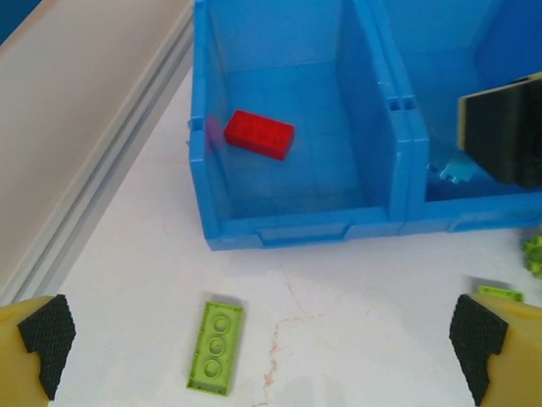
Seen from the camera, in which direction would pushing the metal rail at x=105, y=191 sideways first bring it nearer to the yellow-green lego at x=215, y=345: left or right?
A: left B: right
B
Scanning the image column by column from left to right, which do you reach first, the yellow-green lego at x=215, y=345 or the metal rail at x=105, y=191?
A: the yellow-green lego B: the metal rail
B
